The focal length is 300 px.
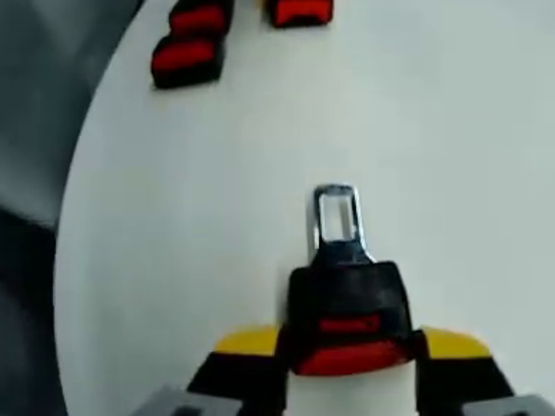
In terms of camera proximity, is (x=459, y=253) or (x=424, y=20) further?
(x=424, y=20)

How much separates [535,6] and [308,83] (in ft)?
1.463

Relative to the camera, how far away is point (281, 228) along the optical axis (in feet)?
0.518

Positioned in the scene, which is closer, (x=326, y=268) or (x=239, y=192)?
(x=326, y=268)

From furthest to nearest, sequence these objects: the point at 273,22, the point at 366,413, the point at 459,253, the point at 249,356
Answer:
the point at 273,22, the point at 459,253, the point at 366,413, the point at 249,356

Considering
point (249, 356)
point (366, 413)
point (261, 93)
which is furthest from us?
point (261, 93)

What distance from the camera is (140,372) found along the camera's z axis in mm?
134

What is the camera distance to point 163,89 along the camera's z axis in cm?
20.4

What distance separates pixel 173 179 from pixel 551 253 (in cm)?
24.3

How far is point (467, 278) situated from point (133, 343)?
184 mm

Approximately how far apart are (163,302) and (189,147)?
0.303 ft

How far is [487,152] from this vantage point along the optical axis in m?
0.165

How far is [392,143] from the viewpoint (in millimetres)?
172

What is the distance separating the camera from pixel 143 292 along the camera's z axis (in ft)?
0.493

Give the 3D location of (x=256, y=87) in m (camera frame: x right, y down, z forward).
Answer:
(-0.017, -0.082, 0.197)

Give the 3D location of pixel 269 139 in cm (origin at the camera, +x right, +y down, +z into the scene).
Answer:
(-0.5, -4.1, 17.9)

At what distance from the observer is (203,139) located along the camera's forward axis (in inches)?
7.23

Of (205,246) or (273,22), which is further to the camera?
(273,22)

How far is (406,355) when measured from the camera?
10.4cm

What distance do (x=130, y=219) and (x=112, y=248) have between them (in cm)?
2.1

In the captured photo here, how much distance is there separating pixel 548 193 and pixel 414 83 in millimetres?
130

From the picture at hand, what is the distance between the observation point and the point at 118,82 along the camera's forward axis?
216 millimetres

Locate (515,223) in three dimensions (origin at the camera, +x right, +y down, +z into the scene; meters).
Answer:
(0.145, 0.011, 0.145)
